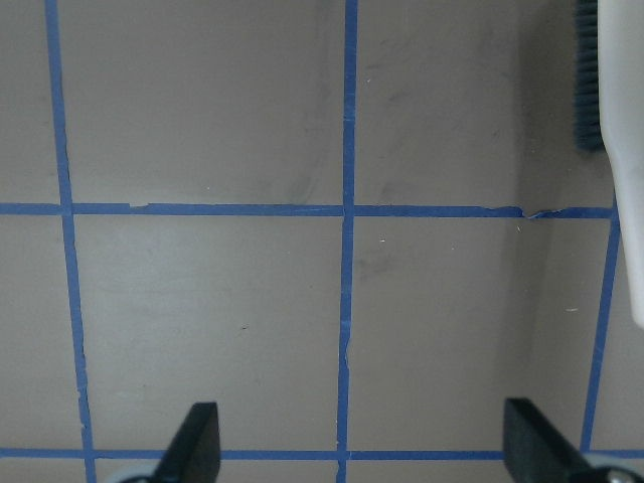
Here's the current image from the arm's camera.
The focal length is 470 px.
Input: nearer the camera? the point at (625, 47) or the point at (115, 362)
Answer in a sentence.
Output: From the camera's viewpoint, the closer of the point at (625, 47) and the point at (115, 362) is the point at (625, 47).
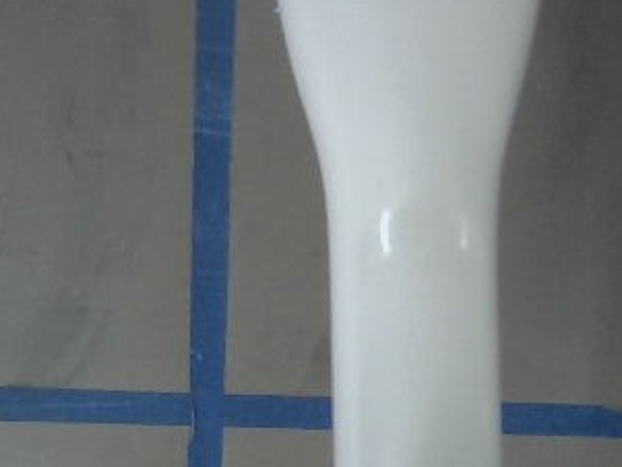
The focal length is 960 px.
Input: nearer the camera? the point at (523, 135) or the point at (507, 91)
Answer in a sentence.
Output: From the camera's viewpoint, the closer of the point at (523, 135) and the point at (507, 91) is the point at (507, 91).
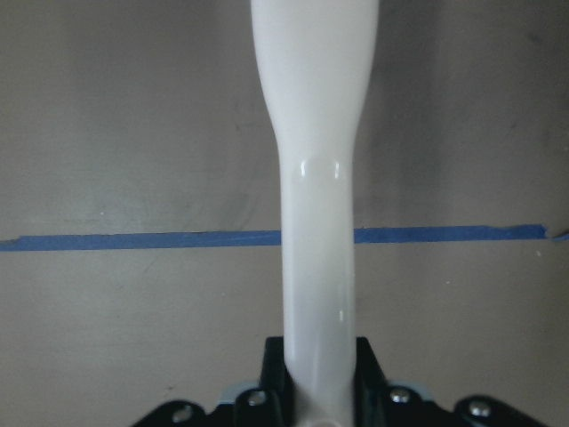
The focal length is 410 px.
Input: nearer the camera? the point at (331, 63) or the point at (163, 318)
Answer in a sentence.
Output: From the camera's viewpoint, the closer of the point at (331, 63) and the point at (163, 318) is the point at (331, 63).
